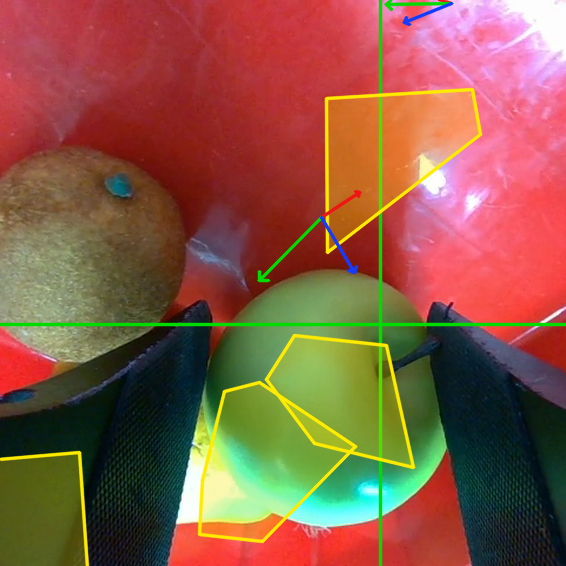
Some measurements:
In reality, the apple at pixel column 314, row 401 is 7.0 cm wide.
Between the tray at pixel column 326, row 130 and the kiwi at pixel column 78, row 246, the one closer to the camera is the kiwi.
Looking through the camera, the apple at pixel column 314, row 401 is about 12.4 cm away.
